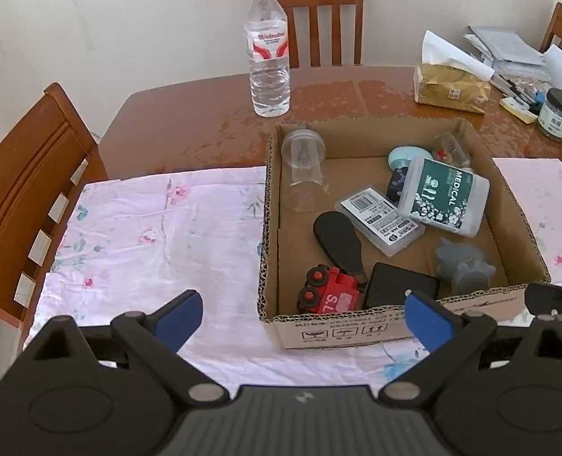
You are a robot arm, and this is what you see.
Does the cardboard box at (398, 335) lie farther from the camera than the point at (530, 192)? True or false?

False.

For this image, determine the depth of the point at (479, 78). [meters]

0.436 meters.

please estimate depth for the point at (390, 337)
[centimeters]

27.7 centimeters.

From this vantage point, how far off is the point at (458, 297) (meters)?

0.223 meters.

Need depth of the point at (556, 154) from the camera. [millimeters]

414 millimeters.

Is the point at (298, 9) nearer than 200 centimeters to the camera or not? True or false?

True.

